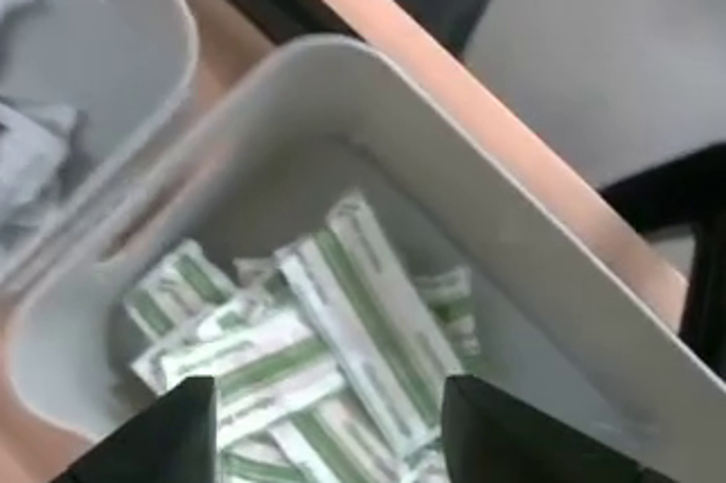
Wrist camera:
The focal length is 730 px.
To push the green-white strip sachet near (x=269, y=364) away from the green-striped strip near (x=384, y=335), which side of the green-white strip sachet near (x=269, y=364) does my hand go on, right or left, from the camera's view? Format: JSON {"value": "right"}
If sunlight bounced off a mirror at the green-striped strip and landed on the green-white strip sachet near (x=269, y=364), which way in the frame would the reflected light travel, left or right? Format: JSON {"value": "left"}
